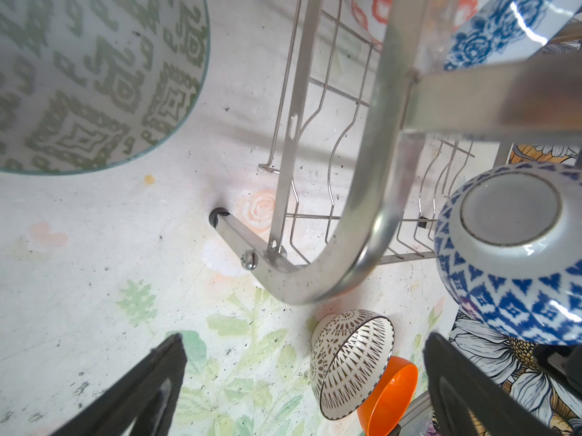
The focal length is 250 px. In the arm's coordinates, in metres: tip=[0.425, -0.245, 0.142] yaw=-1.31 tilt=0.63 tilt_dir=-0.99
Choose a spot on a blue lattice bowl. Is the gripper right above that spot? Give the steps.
Blue lattice bowl: at (548, 246)
Where the gripper would land: (210, 240)
Gap right in the picture ~ 0.129 m
Gap up in the picture ~ 0.022 m (measured parallel to the ground, though from here the point appears below the landing spot)
Picture right, in the arm's axes = (cos(yaw), sin(yaw)) = (cos(-1.31), sin(-1.31)) = (0.258, -0.966)
Picture up, in the arm's axes = (-sin(yaw), cos(yaw)) = (0.966, 0.258)
Move = gap right * picture right + gap up * picture up = 0.129 * (0.258, -0.966) + 0.022 * (0.966, 0.258) = (0.055, -0.119) m
New position = tip + move = (0.425, -0.245) + (0.055, -0.119) = (0.480, -0.364) m
Length of the move = sqrt(0.055**2 + (-0.119)**2) = 0.131 m
Lined up (within 0.02 m)? 0.131 >= 0.02, so no
